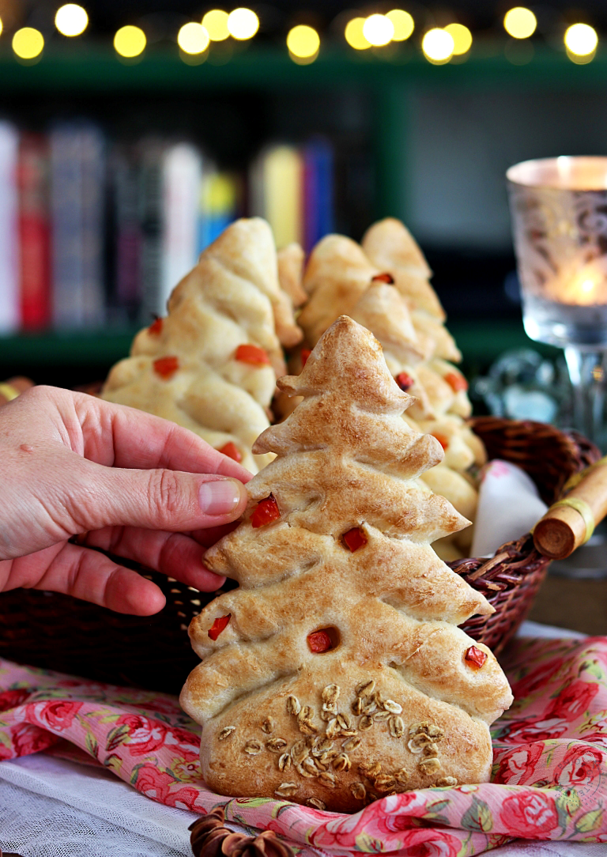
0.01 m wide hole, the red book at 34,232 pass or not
Nope
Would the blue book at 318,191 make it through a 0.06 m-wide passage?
Yep
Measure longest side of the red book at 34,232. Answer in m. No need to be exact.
Approximately 0.2 m
